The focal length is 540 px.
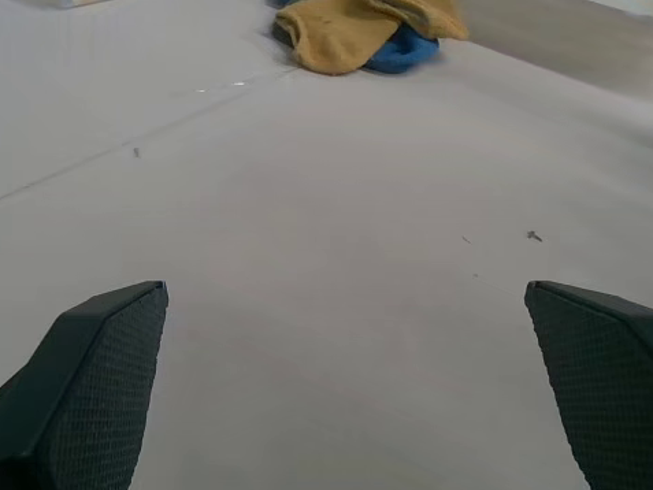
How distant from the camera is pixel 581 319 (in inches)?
3.39

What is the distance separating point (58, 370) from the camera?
2.49 inches

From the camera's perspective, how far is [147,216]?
240mm

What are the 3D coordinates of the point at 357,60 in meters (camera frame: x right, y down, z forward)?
(0.023, -0.135, 0.401)

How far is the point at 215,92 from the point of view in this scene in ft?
1.148

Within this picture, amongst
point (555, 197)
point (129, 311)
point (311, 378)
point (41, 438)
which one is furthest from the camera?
point (555, 197)

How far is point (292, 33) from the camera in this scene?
418 millimetres

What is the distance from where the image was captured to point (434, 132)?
34.4 cm

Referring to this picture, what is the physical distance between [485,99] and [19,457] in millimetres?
395

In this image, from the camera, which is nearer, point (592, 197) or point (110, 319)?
point (110, 319)

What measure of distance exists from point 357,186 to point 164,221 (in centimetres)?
10.0

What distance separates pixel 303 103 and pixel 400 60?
0.098m

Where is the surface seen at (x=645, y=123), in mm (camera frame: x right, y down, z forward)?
(230, -88, 402)

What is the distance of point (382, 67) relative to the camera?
0.411 meters

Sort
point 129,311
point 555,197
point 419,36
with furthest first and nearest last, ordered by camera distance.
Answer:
point 419,36
point 555,197
point 129,311

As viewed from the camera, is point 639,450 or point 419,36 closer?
point 639,450

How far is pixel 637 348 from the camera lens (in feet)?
0.235

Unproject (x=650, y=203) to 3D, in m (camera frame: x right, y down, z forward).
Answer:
(0.180, -0.023, 0.307)

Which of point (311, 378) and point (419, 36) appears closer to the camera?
point (311, 378)

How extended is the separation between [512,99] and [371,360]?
0.285 metres

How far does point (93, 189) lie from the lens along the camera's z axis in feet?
0.821

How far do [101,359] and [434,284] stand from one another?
17.6cm

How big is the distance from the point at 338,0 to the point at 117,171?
272 mm
